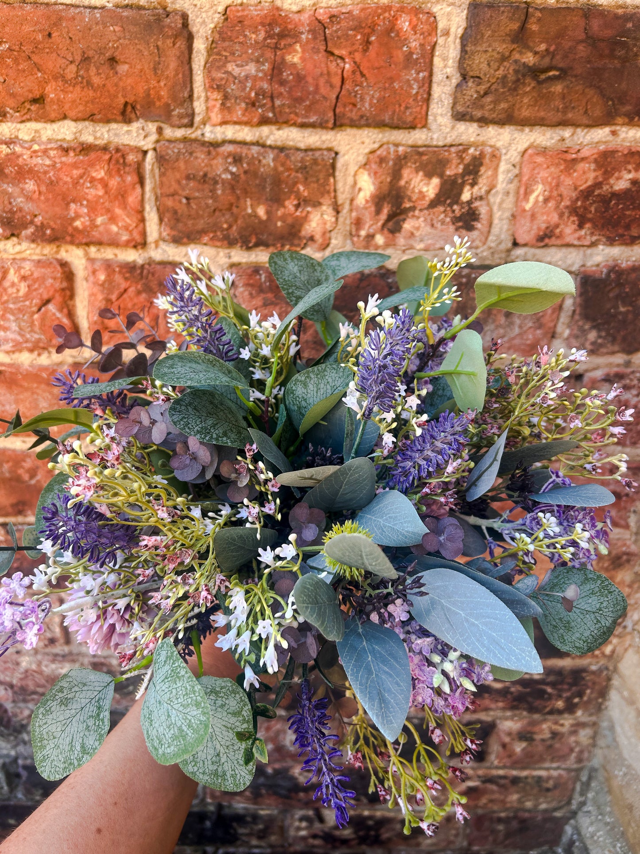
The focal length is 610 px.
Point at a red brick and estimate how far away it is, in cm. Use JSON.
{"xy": [323, 66], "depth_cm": 50.5}
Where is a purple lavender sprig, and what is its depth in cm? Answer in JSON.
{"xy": [321, 752], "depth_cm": 35.4}
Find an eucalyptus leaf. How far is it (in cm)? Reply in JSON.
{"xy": [475, 620], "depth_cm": 32.2}
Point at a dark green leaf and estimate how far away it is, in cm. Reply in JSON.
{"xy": [583, 612], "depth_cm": 38.4}
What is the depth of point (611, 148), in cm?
52.5
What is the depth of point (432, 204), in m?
0.543
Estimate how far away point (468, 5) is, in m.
0.493
